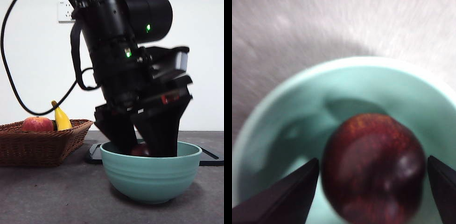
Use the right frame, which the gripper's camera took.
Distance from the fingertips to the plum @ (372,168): 2.7 centimetres.
